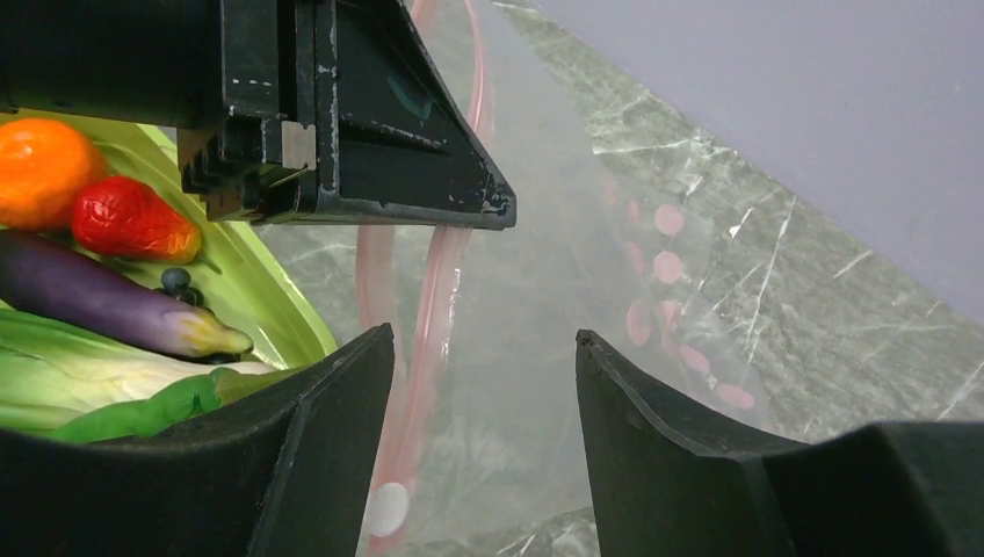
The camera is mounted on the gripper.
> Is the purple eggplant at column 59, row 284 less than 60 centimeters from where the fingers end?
Yes
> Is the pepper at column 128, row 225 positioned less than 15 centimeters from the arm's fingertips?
No
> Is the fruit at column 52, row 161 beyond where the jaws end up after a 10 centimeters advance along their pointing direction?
Yes
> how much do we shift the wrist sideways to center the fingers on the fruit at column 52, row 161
30.4 centimeters to the left to line up with the fruit at column 52, row 161.
